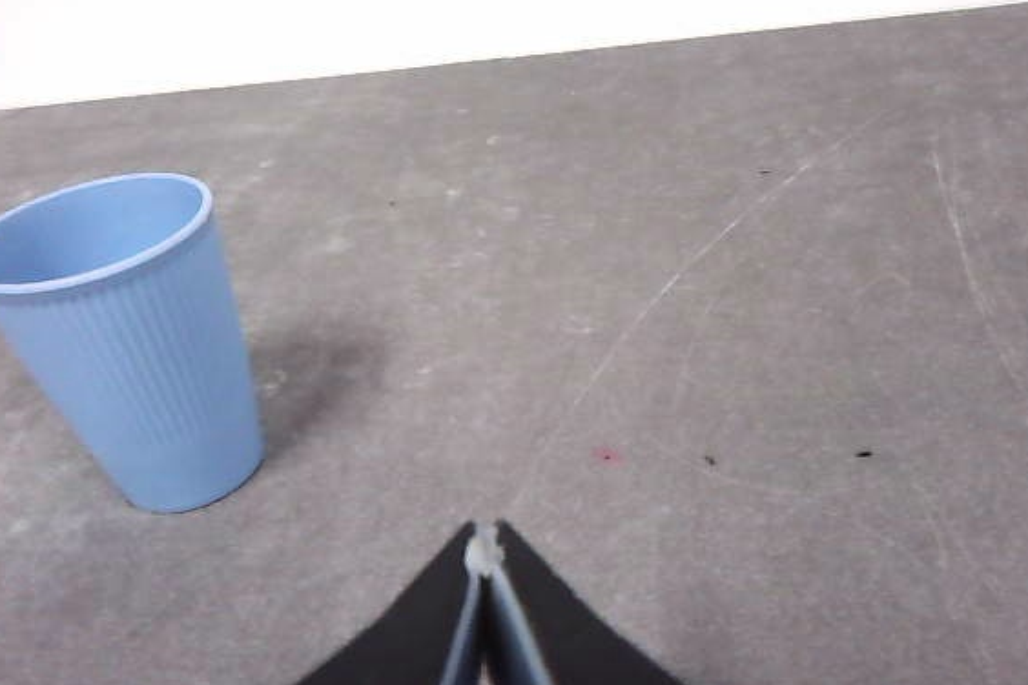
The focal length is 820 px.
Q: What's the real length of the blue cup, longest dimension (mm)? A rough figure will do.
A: 121
